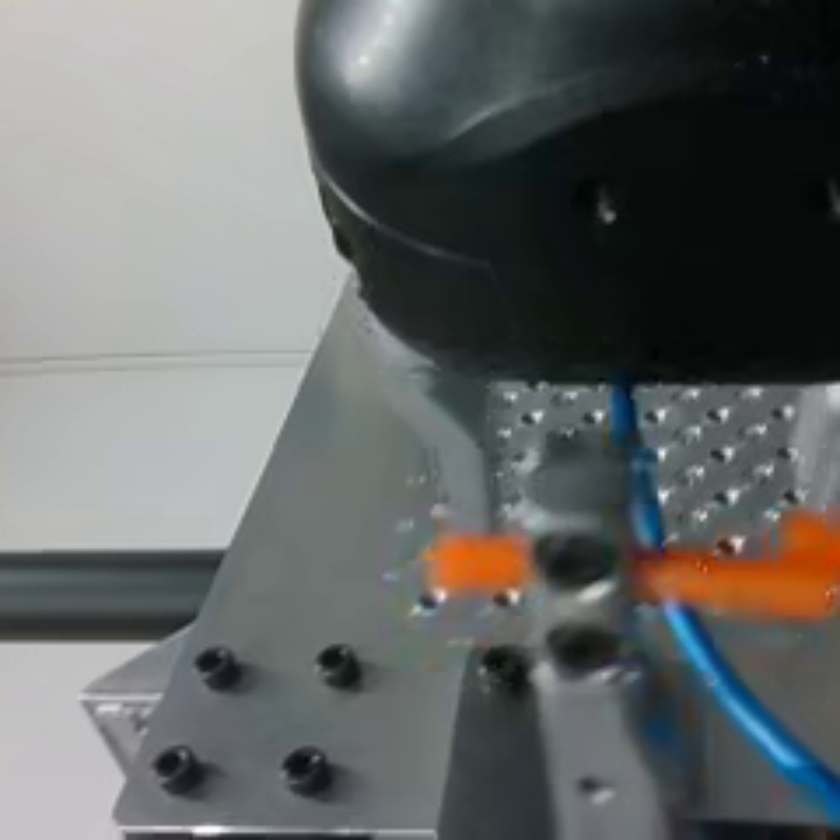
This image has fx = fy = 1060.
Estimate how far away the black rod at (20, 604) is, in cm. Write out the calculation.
Actual size: about 2.7 cm
Endpoints: (20, 556), (21, 640)
Size in pixels = sqrt((21 - 20)^2 + (640 - 556)^2) = 84 px
Distance from the camera = focal length * actual size / size in pixels = 1060 * 2.7 / 84 = 34.1 cm
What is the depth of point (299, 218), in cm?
146.7
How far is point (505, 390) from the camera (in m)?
0.359
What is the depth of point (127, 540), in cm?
135.5
